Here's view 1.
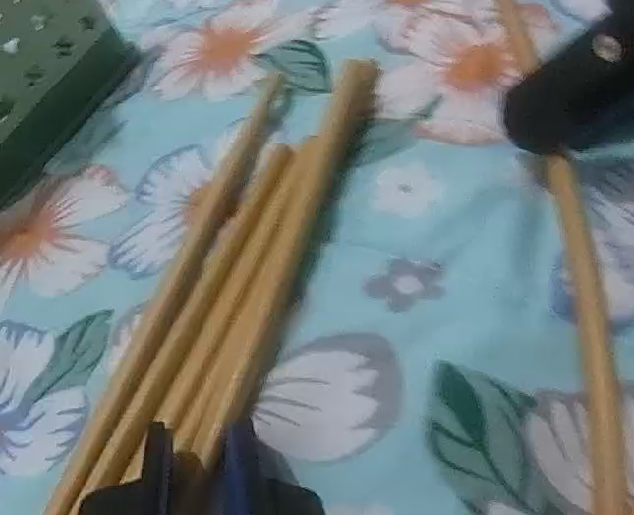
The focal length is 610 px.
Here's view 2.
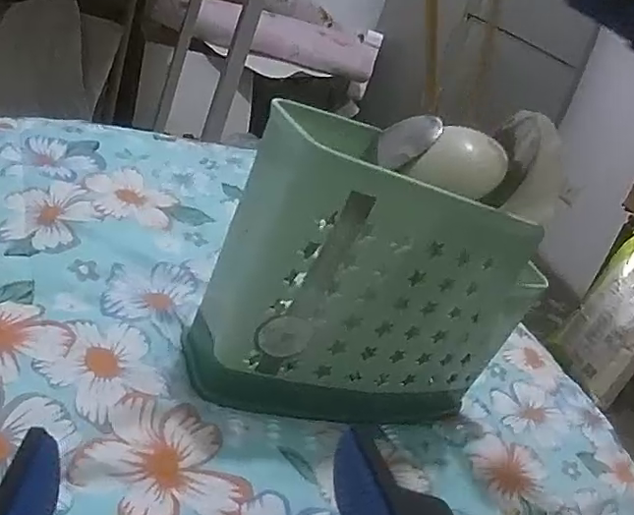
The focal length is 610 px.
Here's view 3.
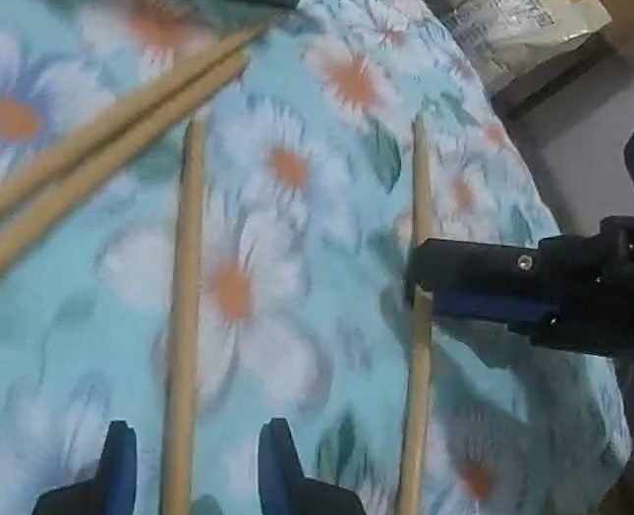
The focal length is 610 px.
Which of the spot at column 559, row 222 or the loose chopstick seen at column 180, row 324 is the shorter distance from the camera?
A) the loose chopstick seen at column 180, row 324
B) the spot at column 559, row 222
A
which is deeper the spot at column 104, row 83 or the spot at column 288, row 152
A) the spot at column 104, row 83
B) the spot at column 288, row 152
B
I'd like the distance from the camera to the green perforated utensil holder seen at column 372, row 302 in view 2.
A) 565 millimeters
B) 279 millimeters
B
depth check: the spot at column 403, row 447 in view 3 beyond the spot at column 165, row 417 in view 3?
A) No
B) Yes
B
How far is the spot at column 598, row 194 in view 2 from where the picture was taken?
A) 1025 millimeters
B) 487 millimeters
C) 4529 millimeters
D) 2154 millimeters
D
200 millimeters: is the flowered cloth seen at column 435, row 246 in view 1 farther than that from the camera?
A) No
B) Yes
A
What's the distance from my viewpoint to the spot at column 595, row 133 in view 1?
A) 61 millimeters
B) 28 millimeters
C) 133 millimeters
C
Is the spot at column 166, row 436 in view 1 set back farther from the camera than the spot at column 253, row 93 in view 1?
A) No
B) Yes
A
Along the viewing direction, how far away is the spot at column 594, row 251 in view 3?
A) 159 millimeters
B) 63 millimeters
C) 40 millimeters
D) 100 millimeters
A
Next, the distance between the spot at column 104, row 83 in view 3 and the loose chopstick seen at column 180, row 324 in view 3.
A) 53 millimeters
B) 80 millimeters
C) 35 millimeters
B
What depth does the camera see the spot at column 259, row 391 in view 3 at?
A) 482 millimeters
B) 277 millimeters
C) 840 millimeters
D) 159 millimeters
D
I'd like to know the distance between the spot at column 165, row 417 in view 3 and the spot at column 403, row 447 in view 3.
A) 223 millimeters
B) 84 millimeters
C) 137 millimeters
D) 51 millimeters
B
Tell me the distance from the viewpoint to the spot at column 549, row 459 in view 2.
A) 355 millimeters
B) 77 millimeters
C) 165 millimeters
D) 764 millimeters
A
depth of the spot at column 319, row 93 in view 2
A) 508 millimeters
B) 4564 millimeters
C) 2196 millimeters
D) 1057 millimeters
C
